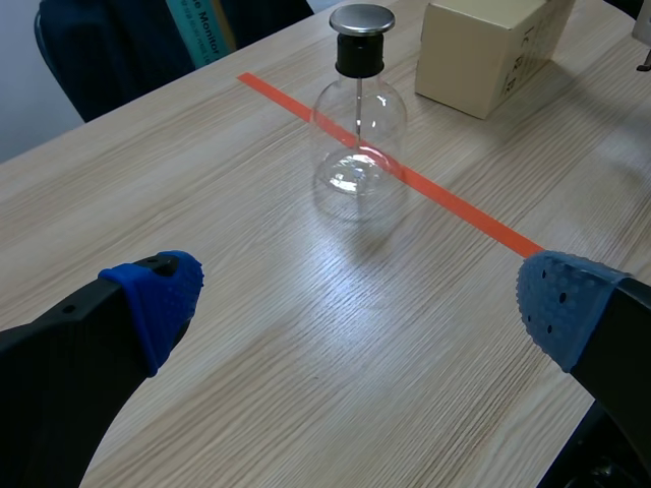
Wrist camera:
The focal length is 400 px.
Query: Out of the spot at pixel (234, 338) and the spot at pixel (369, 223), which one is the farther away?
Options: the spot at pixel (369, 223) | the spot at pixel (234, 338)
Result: the spot at pixel (369, 223)
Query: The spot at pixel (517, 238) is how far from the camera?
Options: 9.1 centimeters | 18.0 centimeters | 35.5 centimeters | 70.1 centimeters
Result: 35.5 centimeters
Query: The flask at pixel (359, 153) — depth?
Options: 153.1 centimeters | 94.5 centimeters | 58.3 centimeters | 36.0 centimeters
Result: 36.0 centimeters
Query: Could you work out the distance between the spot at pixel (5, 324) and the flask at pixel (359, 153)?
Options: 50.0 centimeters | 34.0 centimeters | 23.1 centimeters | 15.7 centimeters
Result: 34.0 centimeters
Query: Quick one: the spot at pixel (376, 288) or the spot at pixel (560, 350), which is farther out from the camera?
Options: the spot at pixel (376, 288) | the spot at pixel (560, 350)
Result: the spot at pixel (376, 288)
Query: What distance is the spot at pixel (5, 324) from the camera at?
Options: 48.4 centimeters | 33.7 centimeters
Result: 33.7 centimeters
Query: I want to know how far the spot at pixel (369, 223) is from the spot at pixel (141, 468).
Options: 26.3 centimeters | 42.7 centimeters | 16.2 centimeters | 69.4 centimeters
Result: 26.3 centimeters
